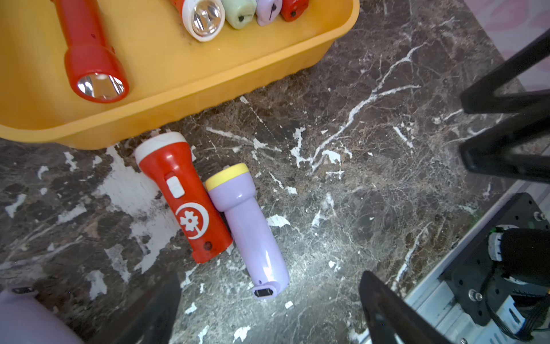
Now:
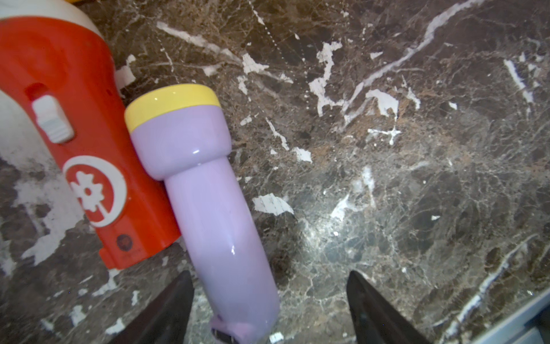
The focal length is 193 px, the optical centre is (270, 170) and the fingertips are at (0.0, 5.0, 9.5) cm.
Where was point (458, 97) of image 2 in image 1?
[372, 149]
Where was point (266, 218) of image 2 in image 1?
[275, 229]
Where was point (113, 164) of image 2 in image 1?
[202, 205]
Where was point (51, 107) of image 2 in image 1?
[176, 181]
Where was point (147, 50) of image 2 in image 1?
[201, 142]
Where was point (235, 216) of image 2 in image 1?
[262, 227]
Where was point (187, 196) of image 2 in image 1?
[237, 218]
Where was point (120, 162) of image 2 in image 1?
[205, 204]
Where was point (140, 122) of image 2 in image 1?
[216, 185]
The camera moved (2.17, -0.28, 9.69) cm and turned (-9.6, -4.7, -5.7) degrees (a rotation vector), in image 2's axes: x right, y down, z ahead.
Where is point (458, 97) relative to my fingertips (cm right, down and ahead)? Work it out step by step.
Same point in image 1: (372, 149)
Lens distortion: small
Without the rotation = (372, 149) rotated by (9.6, 4.7, 5.7) degrees = (400, 126)
Parallax in x = 400 − 458 = -58 px
Pixels from centre = 400 − 270 = 130 px
Depth = (focal length × move right − pixels from centre × move ahead) / parallax = (193 × 2.17 − 130 × 9.69) / (-58) = (418.81 − 1259.7) / (-58) = -840.89 / (-58) = 14.5 cm
Right of the camera ≈ 14.2 cm
Down from the camera ≈ -5.2 cm
From the fingertips = (right, down, depth) − fingertips = (14.2, -5.2, 14.5) − (0.0, 5.0, 9.5) = (14.2, -10.2, 5.0) cm
Would closing now pinch that exact spot? no
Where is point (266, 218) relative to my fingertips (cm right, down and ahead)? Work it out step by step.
Same point in image 1: (275, 229)
Lens distortion: small, but non-square pixels can throw off triangulation
Depth ≈ 12.7 cm
Right of the camera ≈ -0.3 cm
Down from the camera ≈ 3.0 cm
From the fingertips = (right, down, depth) − fingertips = (-0.3, 3.0, 12.7) − (0.0, 5.0, 9.5) = (-0.3, -2.0, 3.2) cm
Would closing now pinch that exact spot? no
